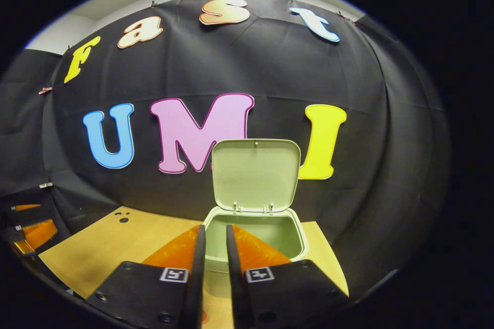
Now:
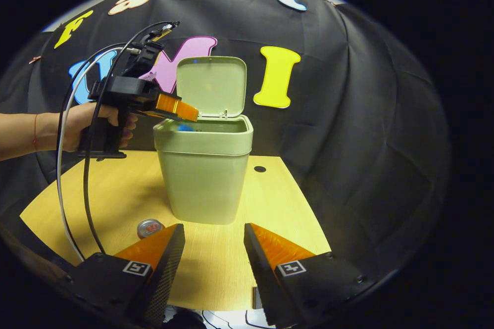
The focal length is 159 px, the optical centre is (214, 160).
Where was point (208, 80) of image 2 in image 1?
[252, 170]
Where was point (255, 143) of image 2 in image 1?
hidden
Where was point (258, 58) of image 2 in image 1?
[302, 122]
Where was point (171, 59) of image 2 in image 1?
[199, 125]
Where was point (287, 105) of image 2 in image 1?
[330, 175]
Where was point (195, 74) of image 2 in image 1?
[238, 161]
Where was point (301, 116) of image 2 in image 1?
[341, 181]
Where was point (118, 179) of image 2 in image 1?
[143, 251]
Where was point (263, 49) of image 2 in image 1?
[307, 110]
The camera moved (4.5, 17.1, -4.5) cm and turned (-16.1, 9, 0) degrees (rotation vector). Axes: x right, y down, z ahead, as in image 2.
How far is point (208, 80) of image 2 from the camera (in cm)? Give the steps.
Same point in image 1: (252, 170)
Lens distortion: too large to triangulate
Depth by eye ≈ 37.1 cm
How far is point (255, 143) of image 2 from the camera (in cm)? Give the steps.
Same point in image 1: hidden, so can't triangulate
Depth by eye ≈ 71.0 cm
